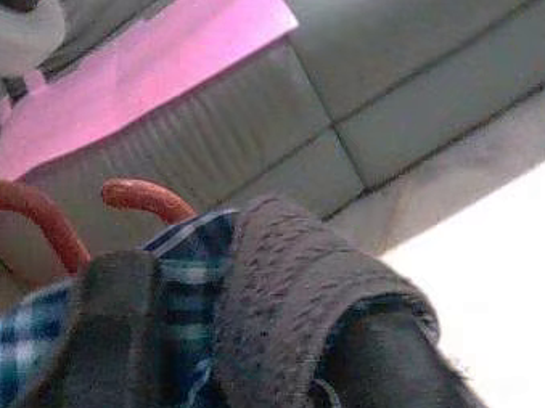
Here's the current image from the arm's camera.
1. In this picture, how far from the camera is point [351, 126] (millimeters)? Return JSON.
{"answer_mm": 983}
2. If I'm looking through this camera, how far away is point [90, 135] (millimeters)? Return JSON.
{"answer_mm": 854}
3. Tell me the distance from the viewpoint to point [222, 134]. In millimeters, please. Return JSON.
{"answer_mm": 889}
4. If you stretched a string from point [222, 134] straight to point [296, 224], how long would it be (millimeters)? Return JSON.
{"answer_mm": 805}
